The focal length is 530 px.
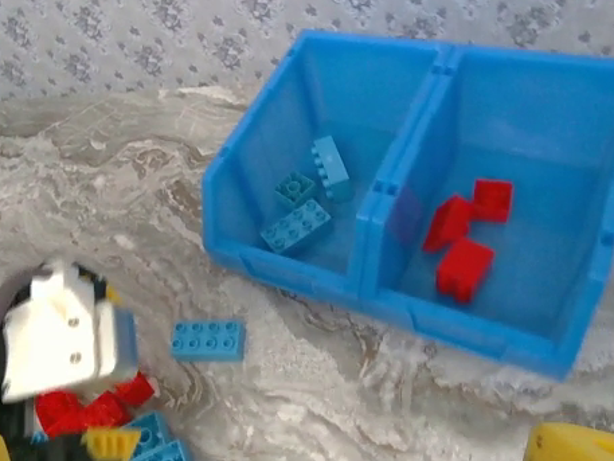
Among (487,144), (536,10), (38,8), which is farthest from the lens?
(38,8)

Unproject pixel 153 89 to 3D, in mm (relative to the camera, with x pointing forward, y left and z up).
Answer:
(722, 213, 196)

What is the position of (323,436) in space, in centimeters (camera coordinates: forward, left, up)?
(41.1, -1.3, -16.3)

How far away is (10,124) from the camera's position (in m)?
0.745

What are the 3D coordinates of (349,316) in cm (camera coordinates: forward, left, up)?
(46.8, -3.7, -7.7)

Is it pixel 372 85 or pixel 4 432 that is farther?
pixel 372 85

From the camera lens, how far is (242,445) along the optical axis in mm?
416

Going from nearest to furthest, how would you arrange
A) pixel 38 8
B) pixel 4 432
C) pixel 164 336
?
pixel 4 432 → pixel 164 336 → pixel 38 8

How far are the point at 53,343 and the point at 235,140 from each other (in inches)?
9.96

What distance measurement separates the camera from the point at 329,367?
0.443 metres

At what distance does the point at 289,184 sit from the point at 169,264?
0.149 metres

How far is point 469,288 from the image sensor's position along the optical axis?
1.411 feet

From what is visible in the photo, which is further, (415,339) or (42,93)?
(42,93)

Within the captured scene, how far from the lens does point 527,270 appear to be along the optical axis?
460 millimetres

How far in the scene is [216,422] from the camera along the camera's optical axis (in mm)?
430

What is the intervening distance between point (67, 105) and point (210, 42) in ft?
0.798

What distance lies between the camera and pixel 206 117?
66.6 centimetres

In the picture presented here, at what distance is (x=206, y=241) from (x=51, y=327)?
0.215 m

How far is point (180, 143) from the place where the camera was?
645 mm

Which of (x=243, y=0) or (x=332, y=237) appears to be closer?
(x=332, y=237)

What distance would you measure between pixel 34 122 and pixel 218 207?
44.2 centimetres

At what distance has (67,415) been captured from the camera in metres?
0.432

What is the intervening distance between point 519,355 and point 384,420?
0.112 metres
